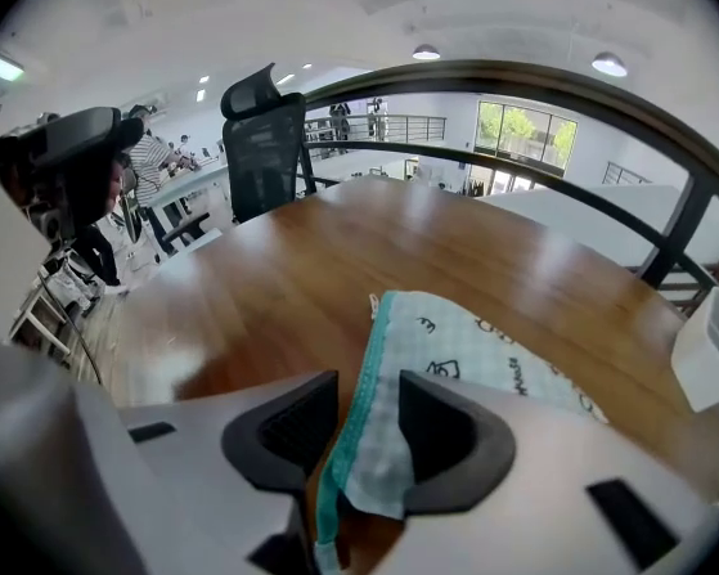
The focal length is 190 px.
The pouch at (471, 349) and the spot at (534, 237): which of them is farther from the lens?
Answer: Probably the spot at (534, 237).
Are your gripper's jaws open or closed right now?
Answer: My gripper's jaws are open, with a gap between them.
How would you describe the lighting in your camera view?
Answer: Bright indoor lighting
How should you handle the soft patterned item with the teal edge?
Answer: Grip it gently and lift slowly
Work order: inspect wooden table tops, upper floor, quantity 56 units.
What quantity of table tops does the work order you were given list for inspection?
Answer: The work order lists 56 units.
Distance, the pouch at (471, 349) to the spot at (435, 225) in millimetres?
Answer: It comes to 191 mm.
